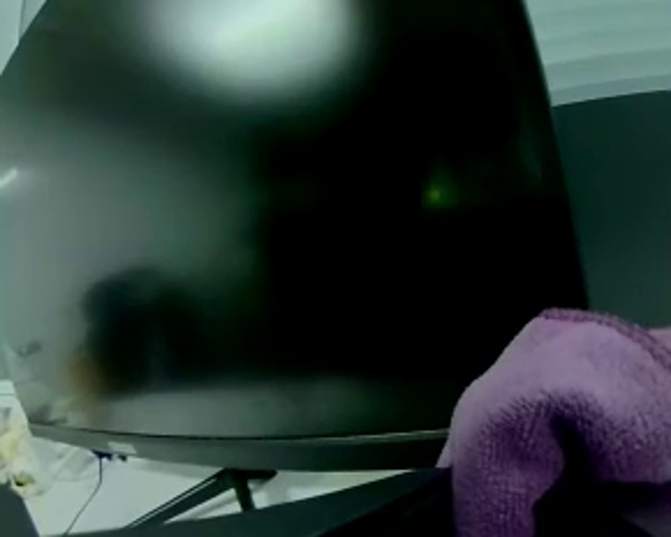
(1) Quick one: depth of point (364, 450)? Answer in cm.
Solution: That's 15.0 cm.
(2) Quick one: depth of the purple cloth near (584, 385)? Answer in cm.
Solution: That's 6.2 cm.
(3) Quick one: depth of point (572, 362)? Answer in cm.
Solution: That's 6.8 cm.
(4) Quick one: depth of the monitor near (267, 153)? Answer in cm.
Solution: That's 14.9 cm.
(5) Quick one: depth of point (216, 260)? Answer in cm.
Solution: That's 17.2 cm.
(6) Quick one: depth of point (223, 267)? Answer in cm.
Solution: That's 17.1 cm.
